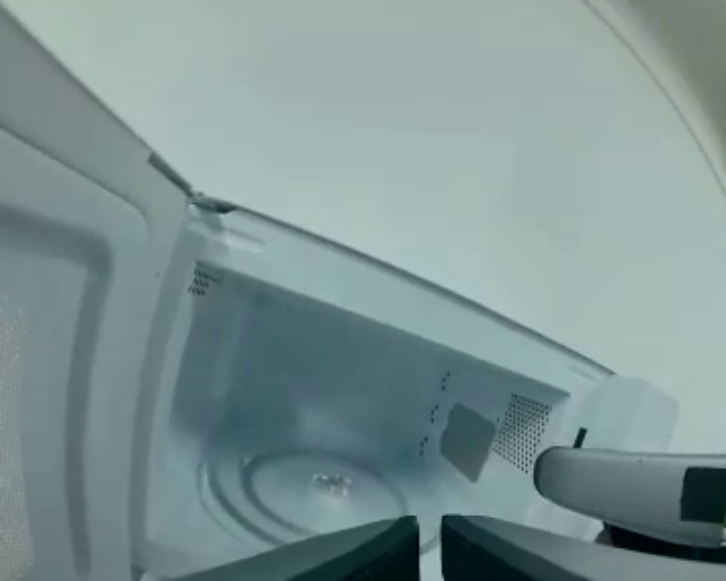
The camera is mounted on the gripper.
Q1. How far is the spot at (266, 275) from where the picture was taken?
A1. 173 mm.

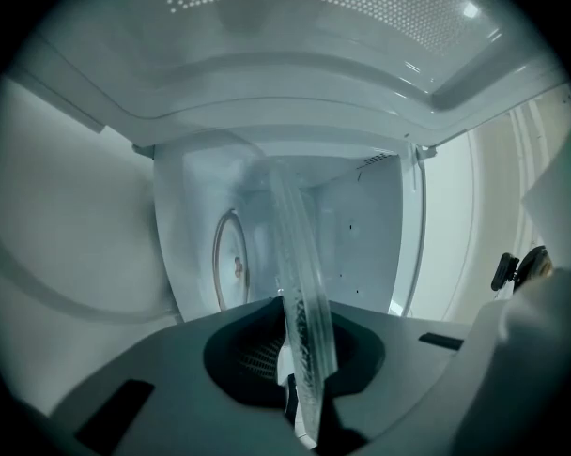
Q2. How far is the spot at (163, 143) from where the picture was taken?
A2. 72 mm.

